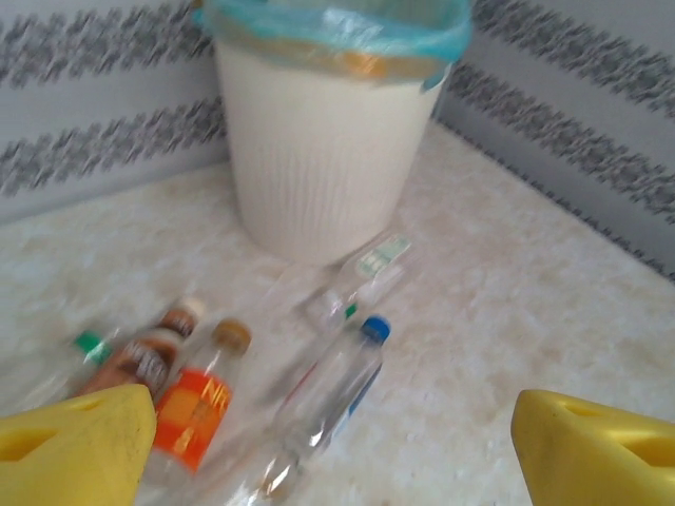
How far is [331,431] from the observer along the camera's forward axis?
0.377 metres

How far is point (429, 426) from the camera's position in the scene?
0.424 m

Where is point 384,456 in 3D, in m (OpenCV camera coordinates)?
(0.052, 0.194, 0.399)

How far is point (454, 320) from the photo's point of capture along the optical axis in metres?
0.520

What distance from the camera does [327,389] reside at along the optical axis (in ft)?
1.440

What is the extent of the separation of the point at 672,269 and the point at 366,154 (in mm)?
590

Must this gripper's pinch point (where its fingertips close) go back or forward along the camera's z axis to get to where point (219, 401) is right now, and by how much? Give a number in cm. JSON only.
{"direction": "forward", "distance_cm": 27.9}

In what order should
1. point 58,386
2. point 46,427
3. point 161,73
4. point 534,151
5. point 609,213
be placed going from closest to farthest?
point 46,427
point 58,386
point 161,73
point 609,213
point 534,151

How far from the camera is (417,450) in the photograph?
1.332 ft

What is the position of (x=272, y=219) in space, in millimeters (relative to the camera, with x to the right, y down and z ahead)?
(-70, -45, 507)

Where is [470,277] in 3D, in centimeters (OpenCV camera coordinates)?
(19.4, 2.9, 57.3)

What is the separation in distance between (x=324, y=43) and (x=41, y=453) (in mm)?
330

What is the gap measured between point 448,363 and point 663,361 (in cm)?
28.1

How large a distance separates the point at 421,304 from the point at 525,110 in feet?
1.571

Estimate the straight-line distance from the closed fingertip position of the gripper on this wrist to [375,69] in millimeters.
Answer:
311

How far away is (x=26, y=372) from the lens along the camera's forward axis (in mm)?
380

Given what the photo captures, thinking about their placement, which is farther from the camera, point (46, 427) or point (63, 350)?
point (63, 350)

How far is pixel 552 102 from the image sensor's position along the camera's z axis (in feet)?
2.376

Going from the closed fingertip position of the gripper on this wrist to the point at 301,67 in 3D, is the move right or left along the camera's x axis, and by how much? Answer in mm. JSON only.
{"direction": "left", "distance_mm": 25}

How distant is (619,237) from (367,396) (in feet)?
1.869

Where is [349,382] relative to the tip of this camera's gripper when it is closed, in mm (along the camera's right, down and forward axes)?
(20, 99, 348)

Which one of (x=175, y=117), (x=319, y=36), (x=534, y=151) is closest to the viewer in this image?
(x=319, y=36)

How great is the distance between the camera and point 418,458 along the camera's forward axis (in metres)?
0.401

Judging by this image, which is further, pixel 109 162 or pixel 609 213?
pixel 609 213

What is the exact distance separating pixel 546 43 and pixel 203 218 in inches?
25.04

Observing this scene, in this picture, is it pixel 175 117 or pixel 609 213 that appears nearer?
pixel 175 117

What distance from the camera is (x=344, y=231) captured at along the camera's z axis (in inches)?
19.96
